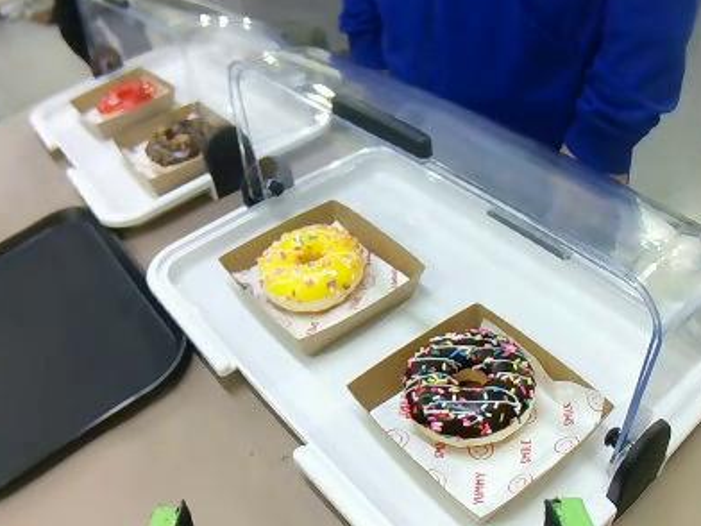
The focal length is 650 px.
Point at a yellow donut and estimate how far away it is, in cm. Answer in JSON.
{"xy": [312, 267], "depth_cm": 54.1}
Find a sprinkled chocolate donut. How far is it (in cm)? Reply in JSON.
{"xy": [471, 380], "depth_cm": 44.3}
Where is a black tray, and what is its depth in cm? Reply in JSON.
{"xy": [42, 339], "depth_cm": 55.2}
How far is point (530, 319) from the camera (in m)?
0.532
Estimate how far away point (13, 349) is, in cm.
54.6
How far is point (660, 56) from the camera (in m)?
0.614
